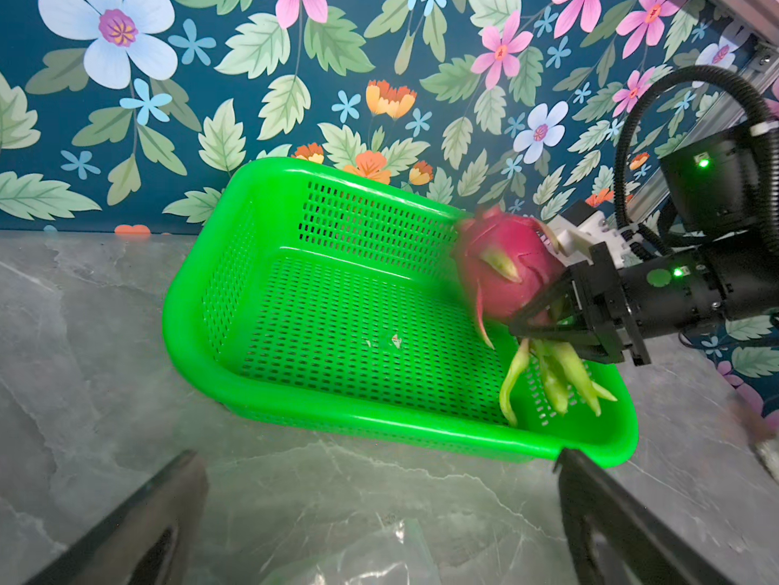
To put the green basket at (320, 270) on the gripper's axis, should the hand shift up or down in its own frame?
Down.
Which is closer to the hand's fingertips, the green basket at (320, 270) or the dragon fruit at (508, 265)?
The dragon fruit.
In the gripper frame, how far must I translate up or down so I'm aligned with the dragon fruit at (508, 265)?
Down: 2.6 inches.
